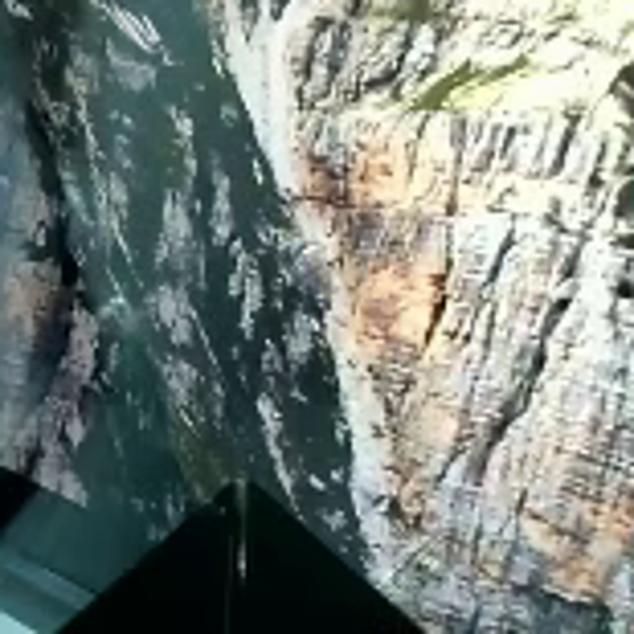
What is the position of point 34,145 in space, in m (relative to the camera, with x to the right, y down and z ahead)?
(-0.133, -0.081, 0.439)

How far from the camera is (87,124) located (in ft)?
1.399

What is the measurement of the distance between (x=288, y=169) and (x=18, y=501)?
22.2 cm

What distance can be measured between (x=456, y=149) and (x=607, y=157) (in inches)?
2.13

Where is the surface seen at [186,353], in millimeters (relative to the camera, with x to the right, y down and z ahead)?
(-59, 16, 417)

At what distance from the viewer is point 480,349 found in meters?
0.367

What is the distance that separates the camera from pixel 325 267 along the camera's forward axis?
0.388 metres

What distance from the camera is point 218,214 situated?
1.328 ft

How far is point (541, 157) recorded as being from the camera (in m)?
0.352

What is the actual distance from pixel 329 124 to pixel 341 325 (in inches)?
3.19

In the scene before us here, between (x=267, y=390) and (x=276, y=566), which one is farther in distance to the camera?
(x=267, y=390)

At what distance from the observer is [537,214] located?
35.4cm

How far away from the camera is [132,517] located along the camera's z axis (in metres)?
0.437

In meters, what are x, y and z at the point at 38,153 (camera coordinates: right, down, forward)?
(-0.131, -0.077, 0.438)

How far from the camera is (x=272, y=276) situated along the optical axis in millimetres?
398

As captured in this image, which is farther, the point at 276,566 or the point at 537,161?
the point at 537,161

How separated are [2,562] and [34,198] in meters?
0.190

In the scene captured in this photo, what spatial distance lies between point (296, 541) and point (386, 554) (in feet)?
0.755

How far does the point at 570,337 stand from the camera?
35.4cm
